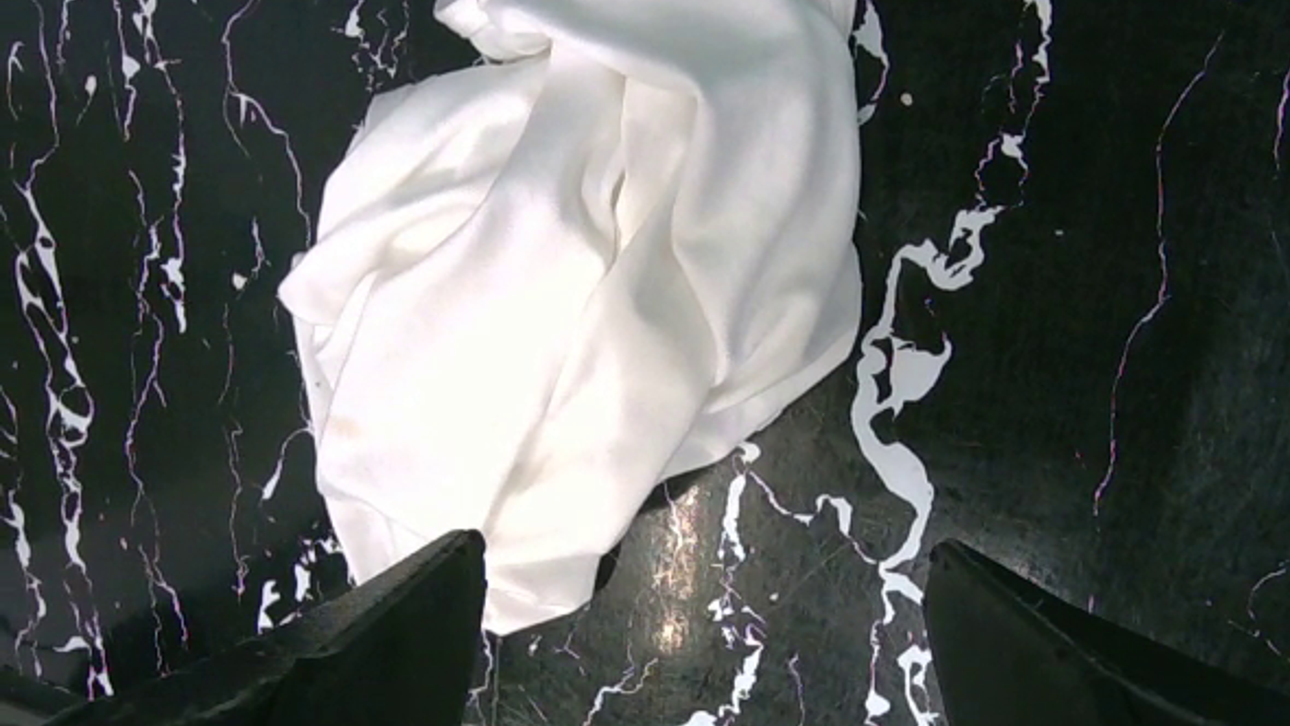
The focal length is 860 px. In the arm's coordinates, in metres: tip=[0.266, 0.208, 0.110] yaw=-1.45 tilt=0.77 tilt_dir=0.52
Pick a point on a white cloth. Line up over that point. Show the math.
White cloth: pixel (576, 274)
Going straight down, the gripper lands at: (829, 461)
Gap right in the image ≈ -0.046 m
Gap up in the image ≈ 0.051 m
Image right, in the arm's axes = (cos(yaw), sin(yaw)) = (cos(-1.45), sin(-1.45)) = (0.121, -0.993)
Image up, in the arm's axes = (-sin(yaw), cos(yaw)) = (0.993, 0.121)
Move = gap right × image right + gap up × image up = -0.046 × (0.121, -0.993) + 0.051 × (0.993, 0.121) = (0.045, 0.052) m
New position = tip + move = (0.266, 0.208) + (0.045, 0.052) = (0.311, 0.260) m
Length of the move = √(0.045² + 0.052²) = 0.069 m
Lined up to begin with (within 0.02 m)? 0.069 ≥ 0.02, so no
